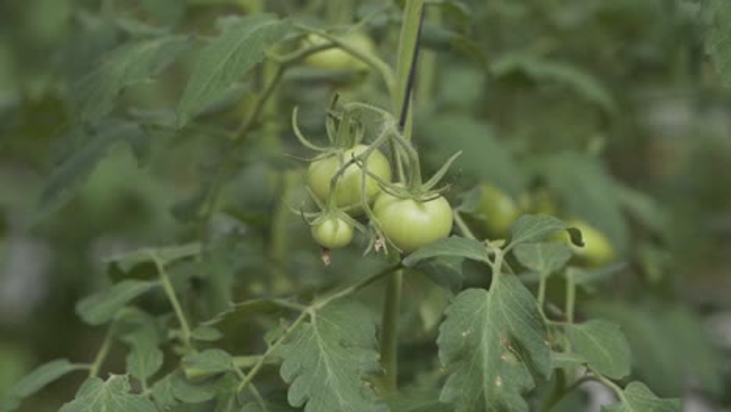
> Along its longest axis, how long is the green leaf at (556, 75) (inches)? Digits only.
3.6
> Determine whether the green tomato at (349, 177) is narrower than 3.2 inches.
Yes
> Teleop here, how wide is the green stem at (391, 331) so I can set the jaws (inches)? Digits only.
0.3
